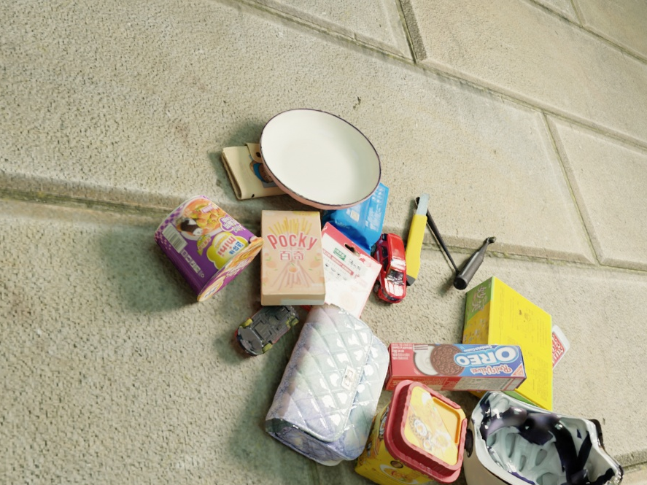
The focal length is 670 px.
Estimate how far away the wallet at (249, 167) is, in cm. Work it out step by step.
Edge pixels: (222, 148), (284, 193)
Actual span ≈ 11.5 cm
Apparent span = √((284 - 222)² + (193 - 148)²) = 77 px
Depth = focal length × actual span / apparent span = 670 × 11.5 / 77 = 100.1 cm
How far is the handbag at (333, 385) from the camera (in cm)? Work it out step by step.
Edge pixels: (361, 319), (305, 456)
Actual span ≈ 19.7 cm
Apparent span = √((361 - 305)² + (456 - 319)²) = 148 px
Depth = focal length × actual span / apparent span = 670 × 19.7 / 148 = 89.2 cm
